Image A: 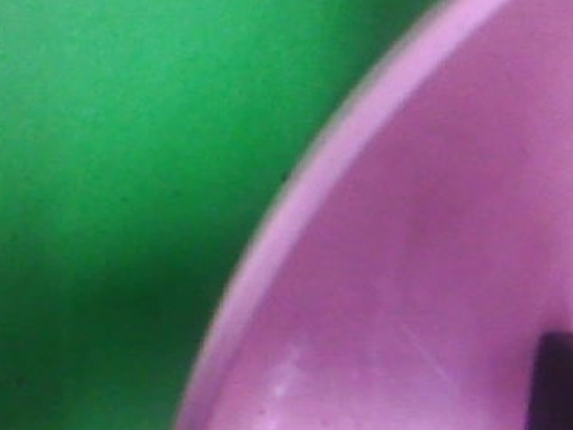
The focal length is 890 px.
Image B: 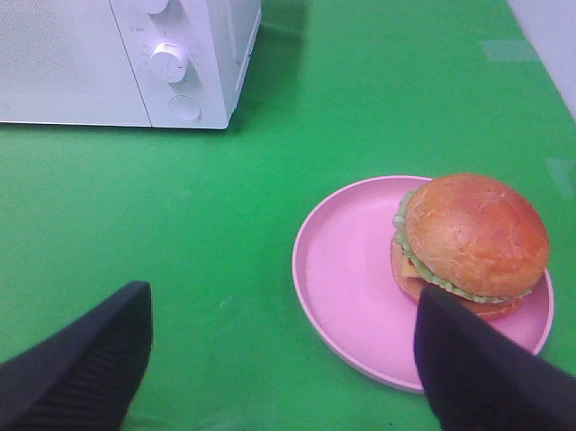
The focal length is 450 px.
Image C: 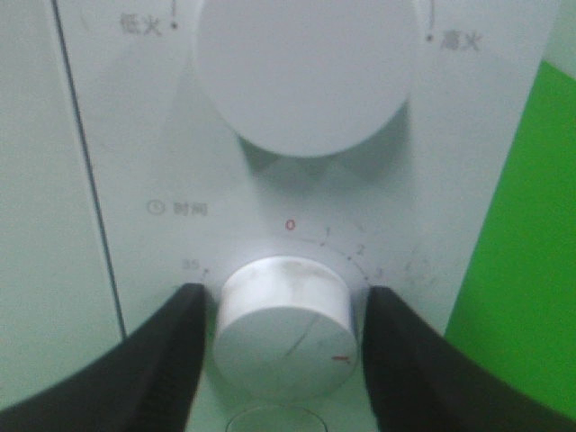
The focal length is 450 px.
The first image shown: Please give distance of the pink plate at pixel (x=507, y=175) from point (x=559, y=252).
0.5 inches

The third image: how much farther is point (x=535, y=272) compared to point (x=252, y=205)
7.6 inches

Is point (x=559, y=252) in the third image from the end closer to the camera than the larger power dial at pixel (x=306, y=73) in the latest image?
nope

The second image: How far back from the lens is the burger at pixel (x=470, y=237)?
12.2 inches

